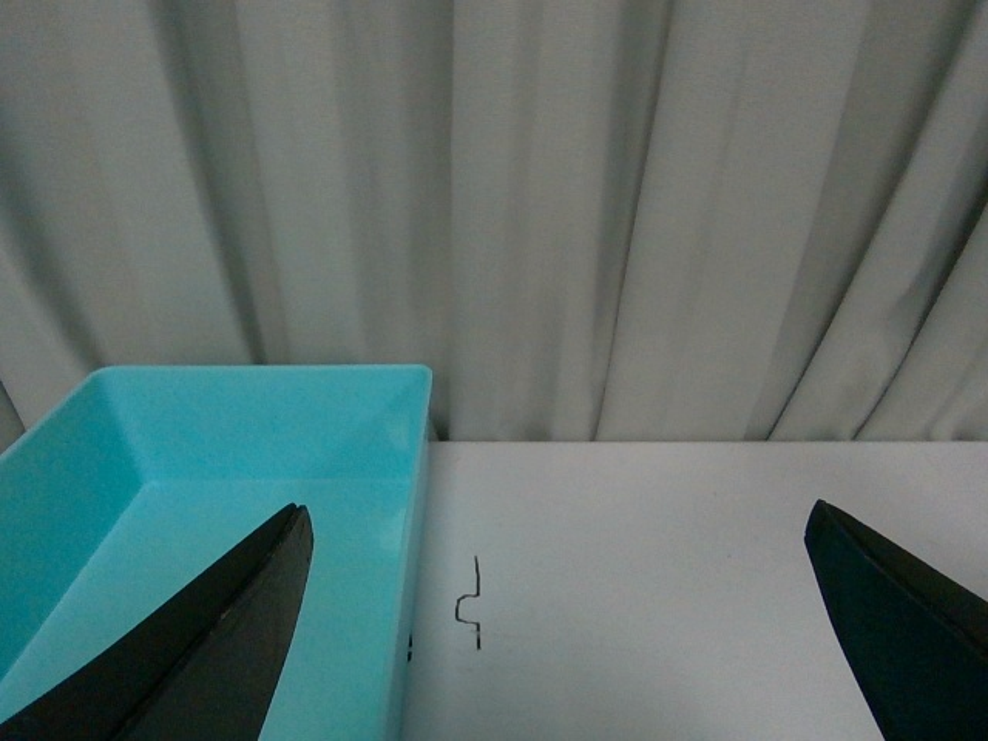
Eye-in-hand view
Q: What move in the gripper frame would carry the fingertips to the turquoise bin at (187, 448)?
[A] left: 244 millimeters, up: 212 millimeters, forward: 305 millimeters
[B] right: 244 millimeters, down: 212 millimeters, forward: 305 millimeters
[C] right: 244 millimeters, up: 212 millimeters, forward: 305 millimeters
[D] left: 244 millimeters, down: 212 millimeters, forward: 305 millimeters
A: D
